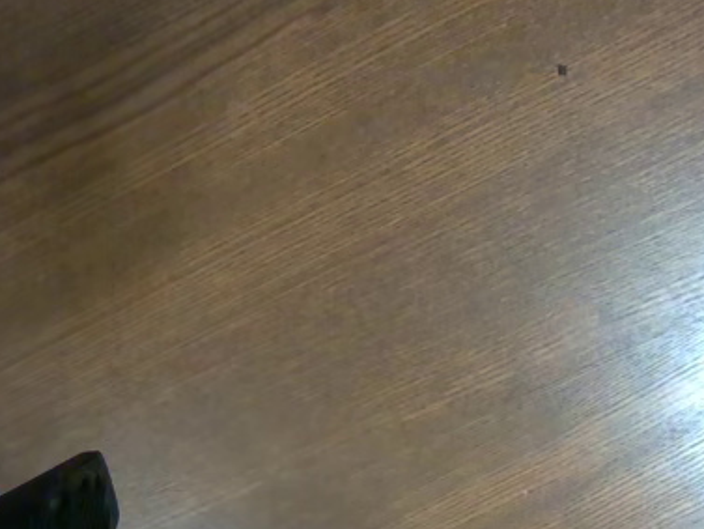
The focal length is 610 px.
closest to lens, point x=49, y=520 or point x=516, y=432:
point x=49, y=520
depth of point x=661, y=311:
26.7 centimetres
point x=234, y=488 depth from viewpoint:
30.3 centimetres
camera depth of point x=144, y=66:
27.6 centimetres
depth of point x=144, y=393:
30.0 centimetres
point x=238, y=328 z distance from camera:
29.0 centimetres
